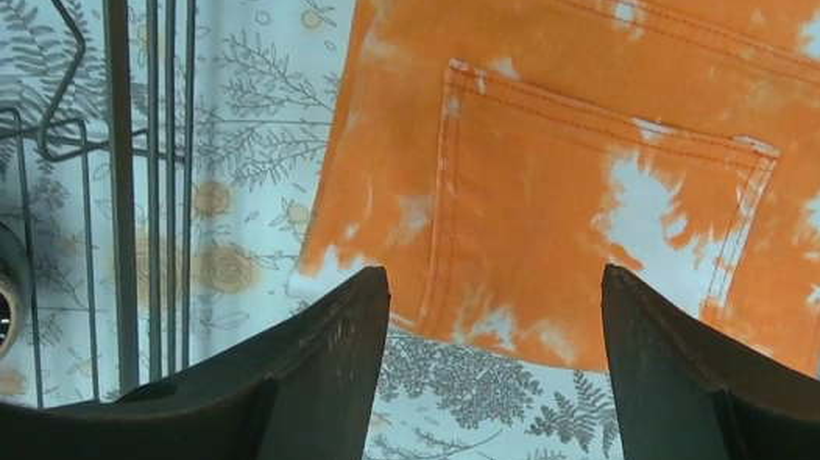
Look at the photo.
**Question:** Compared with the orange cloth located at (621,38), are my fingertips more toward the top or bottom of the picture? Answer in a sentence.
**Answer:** The fingertips are closer to the bottom edge than the orange cloth located at (621,38).

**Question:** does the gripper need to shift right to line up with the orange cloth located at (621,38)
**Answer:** yep

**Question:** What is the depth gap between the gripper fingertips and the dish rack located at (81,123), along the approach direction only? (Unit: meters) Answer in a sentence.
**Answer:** In the pointing direction, the distance still to close between the jaws and the dish rack located at (81,123) is 0.139 m.

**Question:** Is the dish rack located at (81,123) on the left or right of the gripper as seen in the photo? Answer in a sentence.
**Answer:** The side of the gripper that the dish rack located at (81,123) is on is the left.

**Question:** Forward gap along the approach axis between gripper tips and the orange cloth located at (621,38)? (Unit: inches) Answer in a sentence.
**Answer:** The remaining forward travel before the fingers are even with the orange cloth located at (621,38) is 5.1 in.

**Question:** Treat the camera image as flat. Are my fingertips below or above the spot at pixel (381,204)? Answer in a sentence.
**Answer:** In the camera image, the fingertips are below the spot at pixel (381,204).

